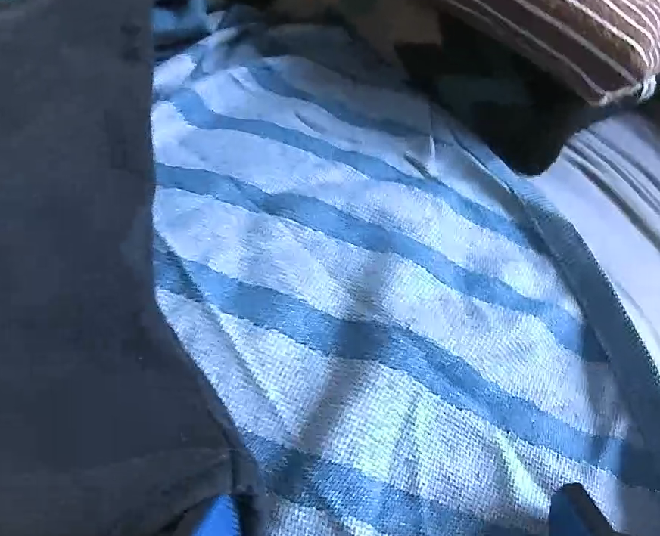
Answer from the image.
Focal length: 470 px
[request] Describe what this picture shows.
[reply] A close view of a wrinkled striped cloth lying flat, with dark fabric on the left and more fabrics, including a brown striped one, at the upper right.
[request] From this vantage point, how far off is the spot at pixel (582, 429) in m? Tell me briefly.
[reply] 0.134 meters.
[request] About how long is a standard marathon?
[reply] A standard marathon is about 42.2 kilometres long.
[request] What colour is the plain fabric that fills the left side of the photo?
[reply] Dark grey
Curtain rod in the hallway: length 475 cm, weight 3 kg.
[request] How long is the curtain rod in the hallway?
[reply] 475 cm
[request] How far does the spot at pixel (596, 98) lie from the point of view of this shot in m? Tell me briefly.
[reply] Depth: 0.184 meters.
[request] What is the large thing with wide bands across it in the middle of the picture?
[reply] It is a piece of woven striped fabric, like a blanket or towel.
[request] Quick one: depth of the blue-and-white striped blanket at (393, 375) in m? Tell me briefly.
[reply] Around 0.141 meters.
